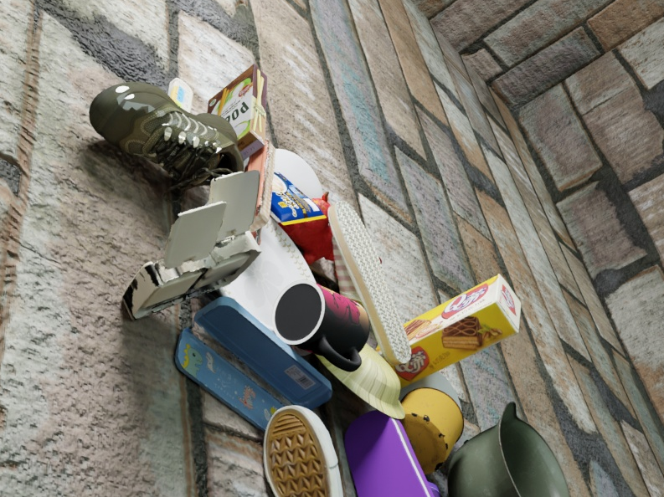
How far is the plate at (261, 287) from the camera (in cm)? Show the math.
Endpoints: (219, 288), (291, 342)
True size: about 11.9 cm
Size in the image = sqrt((291 - 219)^2 + (342 - 288)^2) = 90 px
Focal length: about 770 px
Distance = focal length * true size / size in the image = 770 * 11.9 / 90 = 101.8 cm
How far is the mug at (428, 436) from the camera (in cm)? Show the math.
Endpoints: (430, 387), (430, 474)
True size: about 12.9 cm
Size in the image = 474 - 387 = 87 px
Distance = focal length * true size / size in the image = 770 * 12.9 / 87 = 114.2 cm
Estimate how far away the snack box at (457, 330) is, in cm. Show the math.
Endpoints: (394, 368), (521, 304)
True size: about 22.3 cm
Size in the image = sqrt((521 - 394)^2 + (368 - 304)^2) = 142 px
Distance = focal length * true size / size in the image = 770 * 22.3 / 142 = 120.9 cm
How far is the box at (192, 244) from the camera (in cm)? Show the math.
Endpoints: (259, 175), (125, 310)
True size: about 20.3 cm
Size in the image = sqrt((259 - 125)^2 + (310 - 175)^2) = 190 px
Distance = focal length * true size / size in the image = 770 * 20.3 / 190 = 82.3 cm
